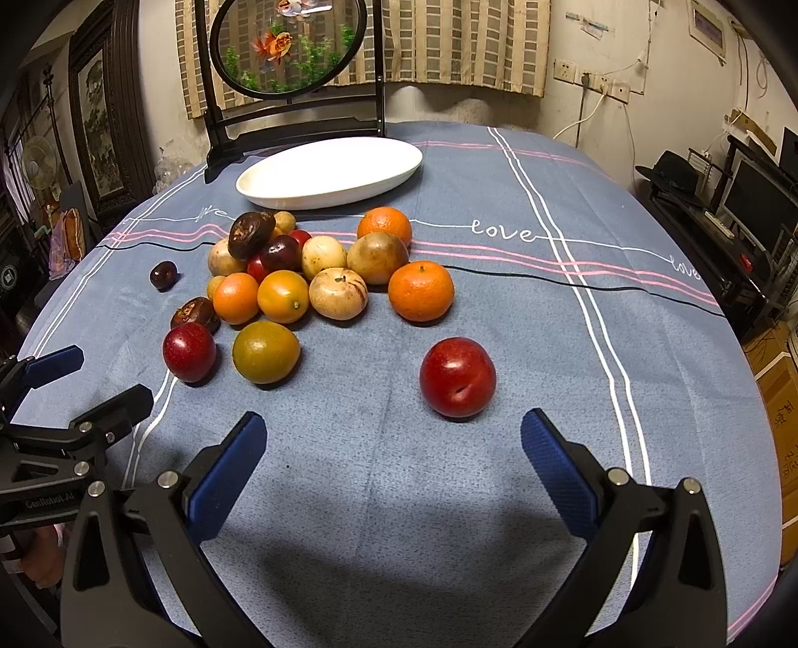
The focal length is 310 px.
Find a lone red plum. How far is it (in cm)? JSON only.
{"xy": [458, 384], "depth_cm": 14.3}
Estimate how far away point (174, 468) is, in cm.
13.2
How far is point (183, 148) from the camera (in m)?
1.070
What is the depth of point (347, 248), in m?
0.273
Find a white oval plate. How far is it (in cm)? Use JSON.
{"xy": [329, 172], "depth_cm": 40.6}
